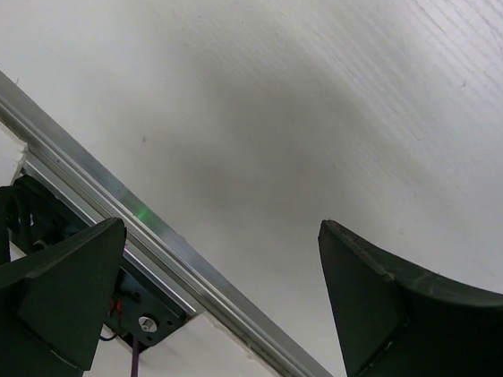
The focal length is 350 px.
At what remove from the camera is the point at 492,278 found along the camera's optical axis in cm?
22.7

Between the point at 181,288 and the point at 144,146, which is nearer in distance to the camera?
the point at 144,146

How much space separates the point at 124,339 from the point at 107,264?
0.291 meters

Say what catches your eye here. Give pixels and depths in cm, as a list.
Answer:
- metal edge rail [132, 206]: 28.6 cm

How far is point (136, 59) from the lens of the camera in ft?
0.740

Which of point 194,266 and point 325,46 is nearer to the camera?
point 325,46

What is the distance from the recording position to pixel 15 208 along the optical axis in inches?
12.50

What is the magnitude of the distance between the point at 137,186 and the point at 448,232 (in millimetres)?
220

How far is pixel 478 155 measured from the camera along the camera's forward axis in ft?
0.648

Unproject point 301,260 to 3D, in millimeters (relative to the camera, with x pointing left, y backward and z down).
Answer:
(-36, -261, 53)

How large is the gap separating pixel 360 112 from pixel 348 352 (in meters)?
0.135

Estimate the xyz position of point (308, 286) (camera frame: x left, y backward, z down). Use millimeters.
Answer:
(-43, -270, 74)

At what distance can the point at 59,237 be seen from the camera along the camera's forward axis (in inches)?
12.32

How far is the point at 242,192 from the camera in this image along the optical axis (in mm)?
249

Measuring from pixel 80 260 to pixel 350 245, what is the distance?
0.085 meters

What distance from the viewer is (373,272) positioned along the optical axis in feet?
0.303

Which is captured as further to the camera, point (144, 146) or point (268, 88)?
point (144, 146)

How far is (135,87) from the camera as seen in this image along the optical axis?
23.5cm
